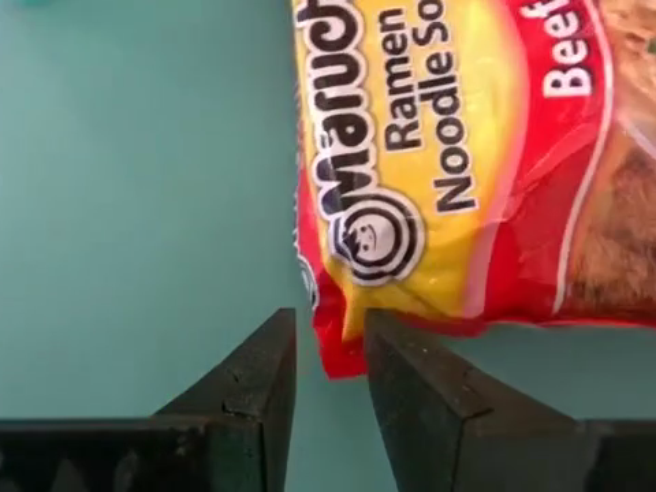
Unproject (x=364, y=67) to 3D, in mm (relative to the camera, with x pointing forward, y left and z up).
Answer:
(100, -8, 40)

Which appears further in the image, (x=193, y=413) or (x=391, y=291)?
(x=391, y=291)

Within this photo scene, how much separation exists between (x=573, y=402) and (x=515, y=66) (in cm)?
8.5

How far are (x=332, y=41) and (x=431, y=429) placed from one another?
0.08 metres

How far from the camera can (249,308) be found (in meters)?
0.12

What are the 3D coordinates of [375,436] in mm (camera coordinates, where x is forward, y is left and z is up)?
(118, -12, -51)

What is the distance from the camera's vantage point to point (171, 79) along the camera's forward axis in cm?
13.9

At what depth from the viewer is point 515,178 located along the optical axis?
0.305 feet

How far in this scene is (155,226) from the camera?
0.428 ft

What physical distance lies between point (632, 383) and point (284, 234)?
0.10 metres

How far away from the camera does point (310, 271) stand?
10.3cm

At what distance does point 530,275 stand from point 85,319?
119mm

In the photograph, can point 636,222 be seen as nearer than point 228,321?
Yes

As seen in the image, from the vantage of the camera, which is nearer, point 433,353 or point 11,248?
point 433,353

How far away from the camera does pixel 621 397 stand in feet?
0.39

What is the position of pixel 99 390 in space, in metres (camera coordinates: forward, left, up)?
(0.122, 0.066, -0.042)

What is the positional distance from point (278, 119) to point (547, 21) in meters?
0.07

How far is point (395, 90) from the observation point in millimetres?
98

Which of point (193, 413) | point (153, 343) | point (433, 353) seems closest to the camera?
point (193, 413)

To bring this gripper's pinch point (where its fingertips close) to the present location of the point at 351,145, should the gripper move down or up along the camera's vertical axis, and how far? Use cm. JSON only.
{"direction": "up", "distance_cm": 4.2}

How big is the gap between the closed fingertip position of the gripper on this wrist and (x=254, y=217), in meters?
0.04

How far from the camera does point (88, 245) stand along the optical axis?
130 mm

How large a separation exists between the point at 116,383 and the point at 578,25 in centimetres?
14.4

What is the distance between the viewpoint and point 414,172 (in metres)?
0.10

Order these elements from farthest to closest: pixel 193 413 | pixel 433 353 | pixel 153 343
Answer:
pixel 153 343
pixel 433 353
pixel 193 413

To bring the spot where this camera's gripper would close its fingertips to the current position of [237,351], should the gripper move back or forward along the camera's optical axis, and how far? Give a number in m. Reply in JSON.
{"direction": "back", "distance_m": 0.030}

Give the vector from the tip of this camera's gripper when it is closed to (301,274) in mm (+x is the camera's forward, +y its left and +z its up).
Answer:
(17, 9, 12)
